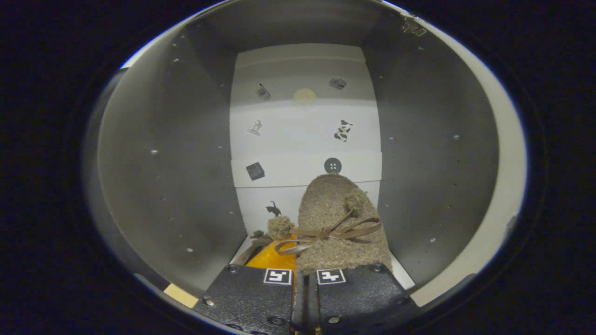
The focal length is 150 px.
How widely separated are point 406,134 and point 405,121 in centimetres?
2.7

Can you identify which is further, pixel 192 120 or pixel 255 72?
pixel 255 72

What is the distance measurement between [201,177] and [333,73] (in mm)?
349

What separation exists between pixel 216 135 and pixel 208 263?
26.3 cm

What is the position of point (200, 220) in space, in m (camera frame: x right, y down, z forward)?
(-0.158, 0.093, 0.180)

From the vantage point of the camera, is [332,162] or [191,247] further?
[332,162]

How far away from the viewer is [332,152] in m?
0.295

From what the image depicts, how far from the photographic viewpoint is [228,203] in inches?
10.82

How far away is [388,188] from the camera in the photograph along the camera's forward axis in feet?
0.907

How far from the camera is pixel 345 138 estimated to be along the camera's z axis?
11.34 inches

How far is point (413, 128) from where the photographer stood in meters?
0.184

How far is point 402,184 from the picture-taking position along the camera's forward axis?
22.7 centimetres

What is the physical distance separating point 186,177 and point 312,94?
11.24 inches

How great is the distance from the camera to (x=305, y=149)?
29.4 cm

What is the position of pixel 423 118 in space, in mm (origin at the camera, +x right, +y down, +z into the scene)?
(180, -86, 154)

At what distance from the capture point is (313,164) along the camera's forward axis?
0.300 metres

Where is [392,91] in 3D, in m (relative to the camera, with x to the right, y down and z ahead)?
(0.173, -0.171, 0.210)

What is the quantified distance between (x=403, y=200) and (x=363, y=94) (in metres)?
0.262

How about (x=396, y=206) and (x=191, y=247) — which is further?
(x=396, y=206)

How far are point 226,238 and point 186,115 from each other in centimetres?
25.9

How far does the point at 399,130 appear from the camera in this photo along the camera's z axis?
0.729 feet
